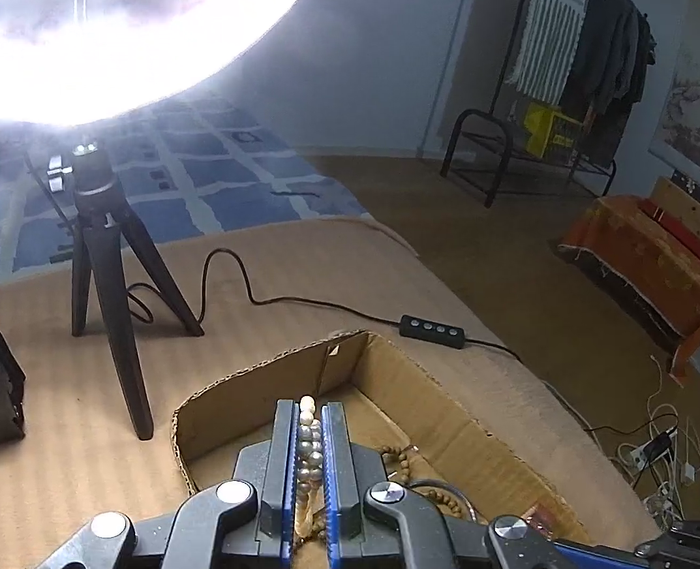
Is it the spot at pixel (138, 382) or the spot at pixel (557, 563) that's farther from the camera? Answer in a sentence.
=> Between the spot at pixel (138, 382) and the spot at pixel (557, 563), the one lying at greater depth is the spot at pixel (138, 382).
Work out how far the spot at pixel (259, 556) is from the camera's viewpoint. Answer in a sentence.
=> The z-distance from the camera to the spot at pixel (259, 556) is 6.2 centimetres.
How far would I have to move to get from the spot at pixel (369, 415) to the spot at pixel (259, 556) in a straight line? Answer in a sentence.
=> The distance of the spot at pixel (369, 415) from the spot at pixel (259, 556) is about 25.6 centimetres.
